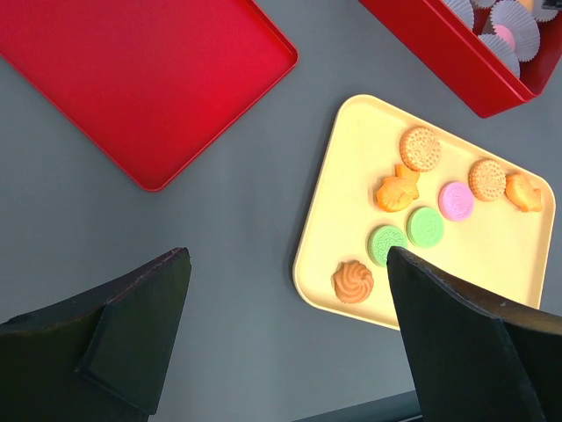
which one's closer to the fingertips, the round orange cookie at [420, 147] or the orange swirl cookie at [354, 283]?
the orange swirl cookie
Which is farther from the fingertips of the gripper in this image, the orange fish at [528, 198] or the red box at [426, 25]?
the orange fish
